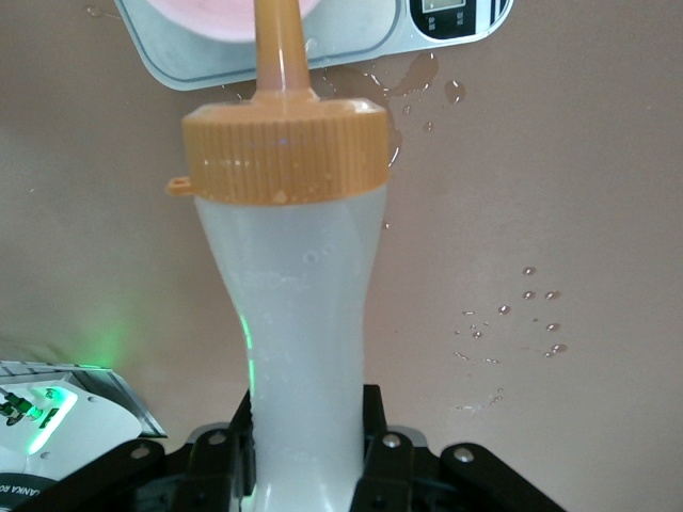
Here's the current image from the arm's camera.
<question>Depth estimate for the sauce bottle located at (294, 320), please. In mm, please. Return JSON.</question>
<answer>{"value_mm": 108}</answer>
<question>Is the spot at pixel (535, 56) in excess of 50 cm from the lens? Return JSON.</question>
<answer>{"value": false}</answer>
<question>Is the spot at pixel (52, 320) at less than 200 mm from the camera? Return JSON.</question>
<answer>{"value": false}</answer>
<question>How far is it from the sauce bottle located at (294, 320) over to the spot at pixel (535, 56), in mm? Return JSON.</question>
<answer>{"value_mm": 225}</answer>
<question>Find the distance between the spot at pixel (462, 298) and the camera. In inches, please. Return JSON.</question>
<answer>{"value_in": 14.8}</answer>
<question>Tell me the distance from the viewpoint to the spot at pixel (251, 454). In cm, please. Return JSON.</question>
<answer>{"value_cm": 12.9}</answer>
